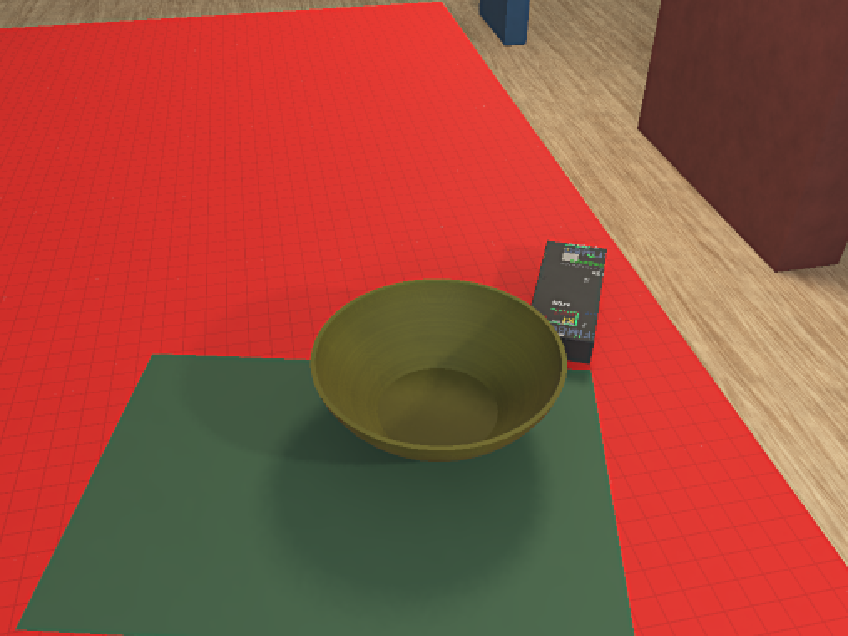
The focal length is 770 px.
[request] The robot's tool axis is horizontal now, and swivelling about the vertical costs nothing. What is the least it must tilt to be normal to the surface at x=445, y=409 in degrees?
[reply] 90
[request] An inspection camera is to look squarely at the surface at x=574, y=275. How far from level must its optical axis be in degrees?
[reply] 90
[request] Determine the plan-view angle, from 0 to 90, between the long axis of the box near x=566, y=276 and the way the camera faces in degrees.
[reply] 15
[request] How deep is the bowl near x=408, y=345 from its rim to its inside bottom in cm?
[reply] 6.4
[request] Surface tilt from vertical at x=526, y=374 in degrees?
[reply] 40
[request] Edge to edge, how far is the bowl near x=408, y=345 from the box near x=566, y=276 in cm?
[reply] 2.5
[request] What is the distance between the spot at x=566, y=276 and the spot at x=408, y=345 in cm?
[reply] 18.5
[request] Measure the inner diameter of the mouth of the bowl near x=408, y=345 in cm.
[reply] 19.8
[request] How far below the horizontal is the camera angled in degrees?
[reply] 39
